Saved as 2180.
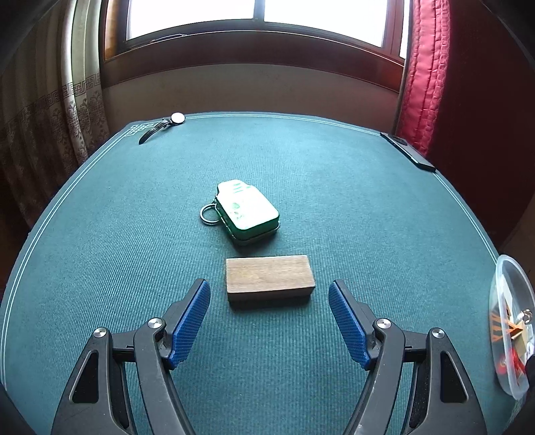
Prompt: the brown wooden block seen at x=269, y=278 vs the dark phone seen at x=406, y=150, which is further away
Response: The dark phone.

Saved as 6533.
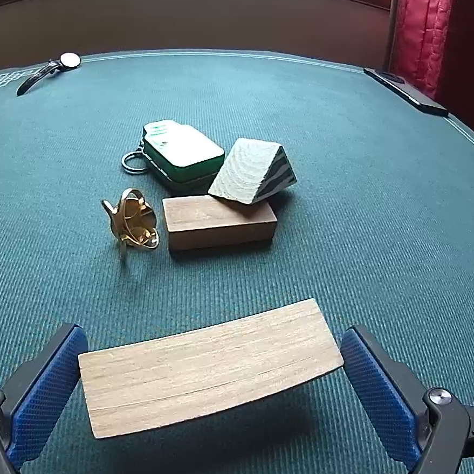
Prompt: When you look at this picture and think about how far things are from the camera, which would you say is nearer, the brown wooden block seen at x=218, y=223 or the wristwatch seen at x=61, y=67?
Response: The brown wooden block.

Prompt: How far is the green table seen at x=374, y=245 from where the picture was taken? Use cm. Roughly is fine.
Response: 19 cm.

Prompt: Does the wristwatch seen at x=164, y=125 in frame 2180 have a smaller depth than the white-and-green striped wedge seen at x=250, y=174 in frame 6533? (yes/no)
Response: No.

